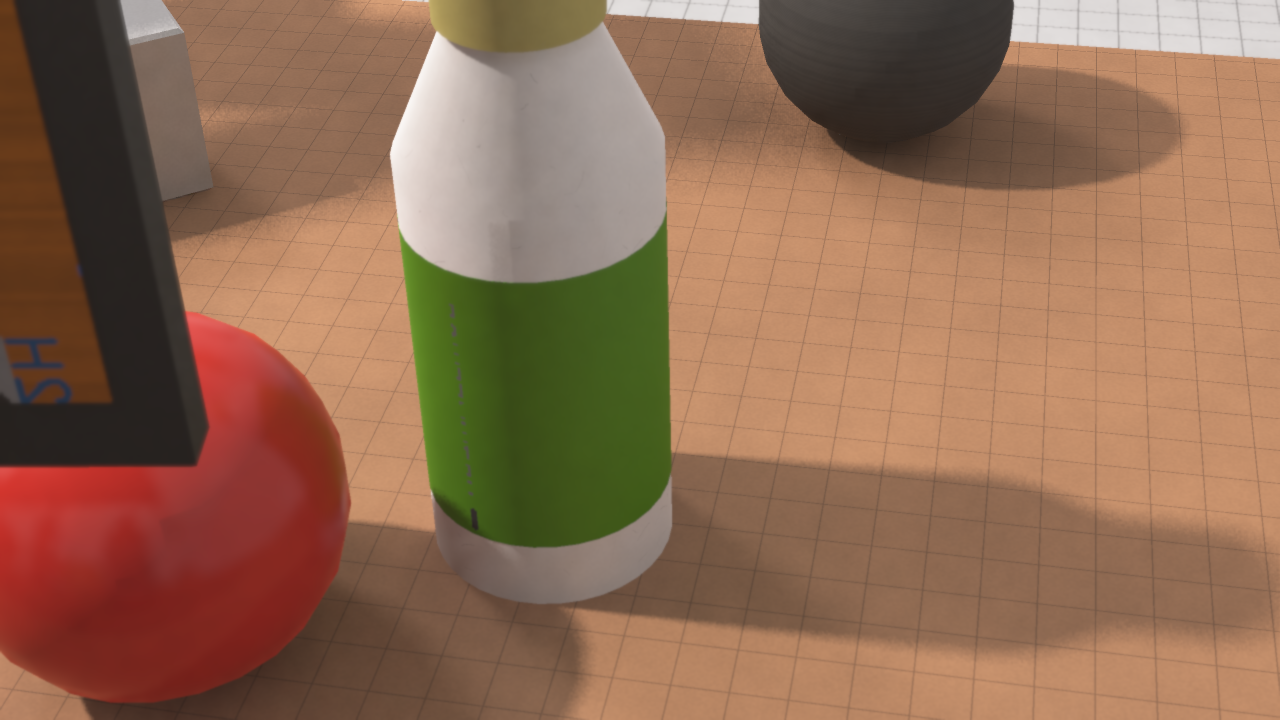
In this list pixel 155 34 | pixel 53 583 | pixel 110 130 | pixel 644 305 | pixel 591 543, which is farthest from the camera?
pixel 155 34

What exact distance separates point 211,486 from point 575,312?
0.07 meters

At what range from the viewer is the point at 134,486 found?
30.7 centimetres

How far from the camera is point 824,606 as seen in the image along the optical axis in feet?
1.19

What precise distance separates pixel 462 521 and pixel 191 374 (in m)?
0.13

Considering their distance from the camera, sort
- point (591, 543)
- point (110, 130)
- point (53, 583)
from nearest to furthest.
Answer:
point (110, 130), point (53, 583), point (591, 543)

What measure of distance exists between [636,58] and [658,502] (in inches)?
8.41

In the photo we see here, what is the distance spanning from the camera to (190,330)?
1.086ft

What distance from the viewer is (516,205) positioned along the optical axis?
0.31 meters

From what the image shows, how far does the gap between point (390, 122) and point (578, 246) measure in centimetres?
21.6

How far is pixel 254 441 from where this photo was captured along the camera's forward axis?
0.32 m

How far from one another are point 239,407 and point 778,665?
0.11 m

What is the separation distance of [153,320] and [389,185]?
0.27 m

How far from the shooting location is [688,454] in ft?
1.32

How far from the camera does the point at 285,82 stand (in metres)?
0.54

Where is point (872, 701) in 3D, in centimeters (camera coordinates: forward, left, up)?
(34.4, -4.3, -6.3)

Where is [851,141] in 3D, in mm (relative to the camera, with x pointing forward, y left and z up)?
(506, -57, 59)

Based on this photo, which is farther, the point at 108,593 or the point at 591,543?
the point at 591,543

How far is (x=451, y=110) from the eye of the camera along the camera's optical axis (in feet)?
1.03

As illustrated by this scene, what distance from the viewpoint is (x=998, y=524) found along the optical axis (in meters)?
0.38

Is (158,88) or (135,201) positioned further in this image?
(158,88)

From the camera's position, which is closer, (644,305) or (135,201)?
(135,201)

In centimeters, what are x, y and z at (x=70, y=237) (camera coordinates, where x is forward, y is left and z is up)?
(22.2, 6.8, 1.5)
